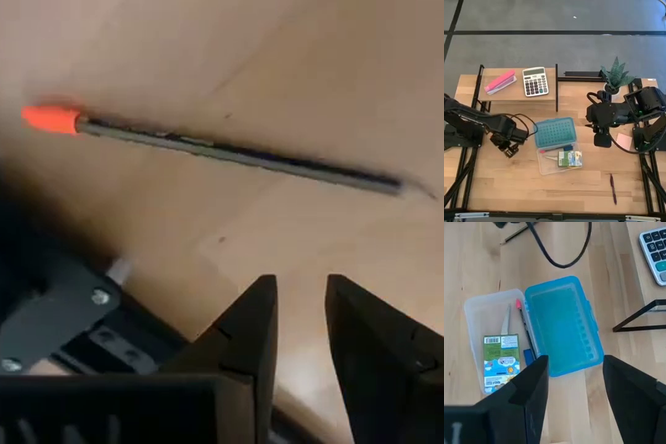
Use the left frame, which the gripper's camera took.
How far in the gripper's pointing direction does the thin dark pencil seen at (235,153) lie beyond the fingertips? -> Around 8.5 cm.
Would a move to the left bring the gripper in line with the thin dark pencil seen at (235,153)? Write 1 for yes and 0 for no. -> 1
